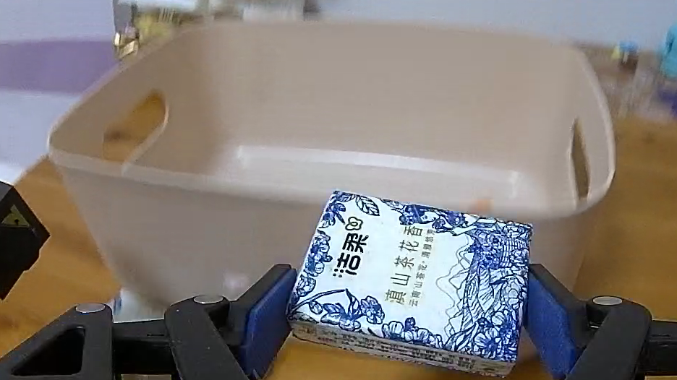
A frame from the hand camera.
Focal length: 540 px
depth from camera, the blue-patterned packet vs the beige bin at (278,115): closer
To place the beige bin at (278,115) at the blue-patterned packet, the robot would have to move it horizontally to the right in the image.
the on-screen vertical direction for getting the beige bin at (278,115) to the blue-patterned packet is down
